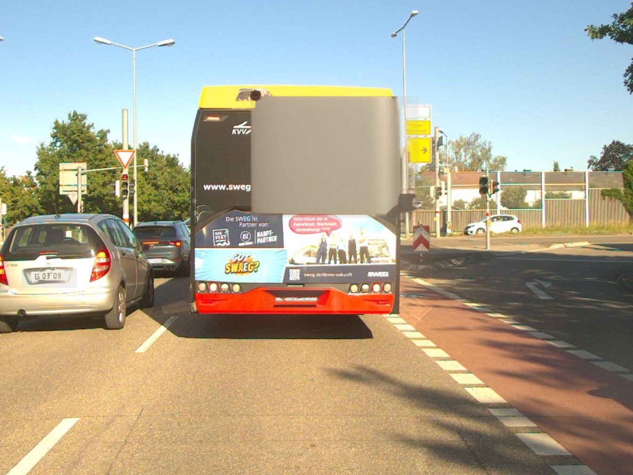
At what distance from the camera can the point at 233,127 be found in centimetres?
895

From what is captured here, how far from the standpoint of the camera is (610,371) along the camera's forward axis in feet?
26.0

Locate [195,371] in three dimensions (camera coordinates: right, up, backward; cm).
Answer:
(-123, -129, -774)

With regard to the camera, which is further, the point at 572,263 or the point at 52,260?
the point at 572,263

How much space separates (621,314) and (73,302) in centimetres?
869

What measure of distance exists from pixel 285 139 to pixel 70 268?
3572mm

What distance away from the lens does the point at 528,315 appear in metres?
12.4

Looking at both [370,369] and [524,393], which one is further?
[370,369]

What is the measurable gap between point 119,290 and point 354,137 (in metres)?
3.92

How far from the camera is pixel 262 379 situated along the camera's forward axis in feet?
29.6

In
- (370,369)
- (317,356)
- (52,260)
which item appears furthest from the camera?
(52,260)

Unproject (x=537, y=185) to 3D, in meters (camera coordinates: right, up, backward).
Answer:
(19.04, 4.26, -65.93)

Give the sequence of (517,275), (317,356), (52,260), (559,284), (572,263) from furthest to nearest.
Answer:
(572,263) → (517,275) → (559,284) → (52,260) → (317,356)

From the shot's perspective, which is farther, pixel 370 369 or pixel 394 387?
pixel 370 369

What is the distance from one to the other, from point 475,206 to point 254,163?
192 feet

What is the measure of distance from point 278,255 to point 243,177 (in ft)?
3.19

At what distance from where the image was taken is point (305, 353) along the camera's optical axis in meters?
8.78

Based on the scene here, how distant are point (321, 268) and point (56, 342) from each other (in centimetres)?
355

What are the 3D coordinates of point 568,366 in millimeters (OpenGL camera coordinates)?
(2656, -1293, -8114)

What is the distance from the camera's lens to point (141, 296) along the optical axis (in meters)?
12.4

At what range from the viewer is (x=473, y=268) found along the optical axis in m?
23.2

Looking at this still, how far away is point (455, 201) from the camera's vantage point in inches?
2601

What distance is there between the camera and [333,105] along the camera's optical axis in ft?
29.7
